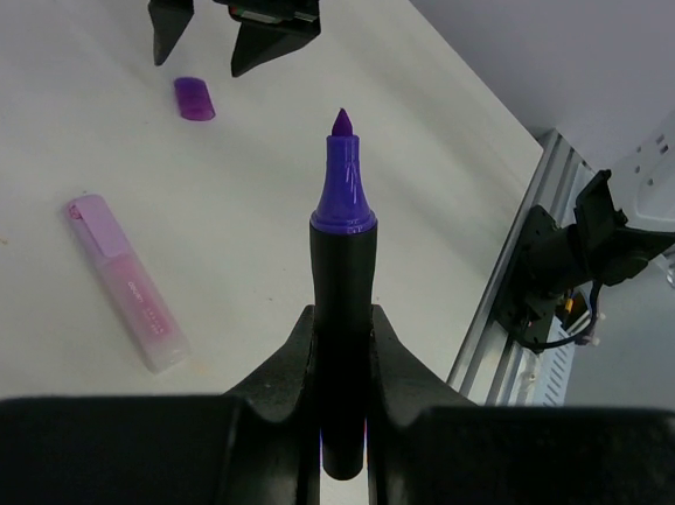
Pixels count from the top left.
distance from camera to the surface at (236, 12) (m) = 0.256
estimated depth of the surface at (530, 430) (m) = 0.033
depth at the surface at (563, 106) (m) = 0.685
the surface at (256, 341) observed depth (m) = 0.314
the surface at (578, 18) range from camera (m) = 0.606
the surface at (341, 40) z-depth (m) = 0.505
